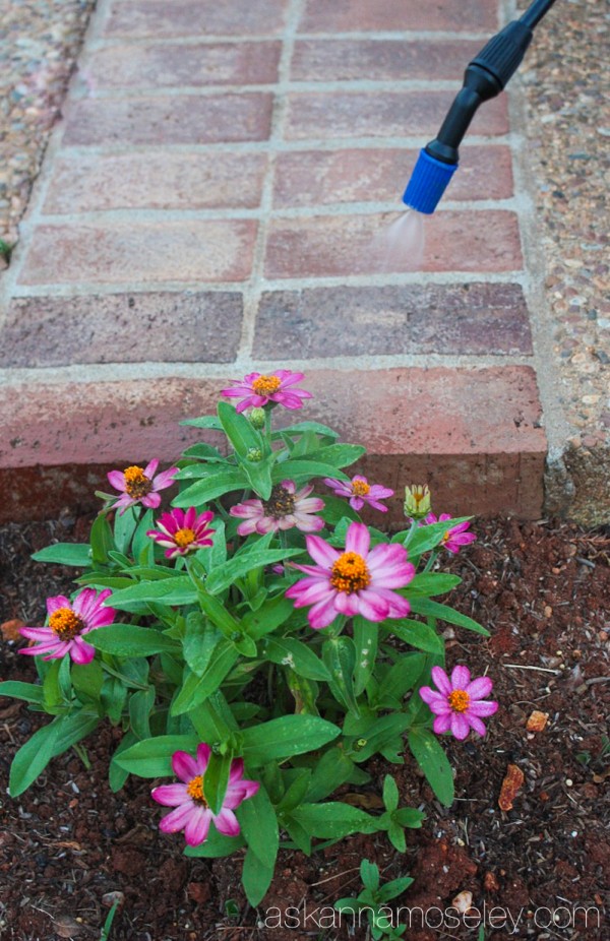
From where the picture was taken, the red brick at <390, 320> is about 1090 millimeters away.
The estimated depth of the green leaf at <286, 738> from the camera is 817 millimeters.
In this image, the depth of the pink flower at <353, 579> is roughly 781 millimeters.
Seen from the camera, of the surface at <314, 665> and the blue nozzle collar at <427, 183> the further one is the blue nozzle collar at <427, 183>.
Between the red brick at <390, 320> and the green leaf at <286, 738>, the distance is 379 millimeters.
Between the surface at <570, 737> and the surface at <108, 40>, the one closer to the camera is the surface at <570, 737>.
Along the camera's viewing axis, the surface at <85, 487> is 1027 millimeters out.
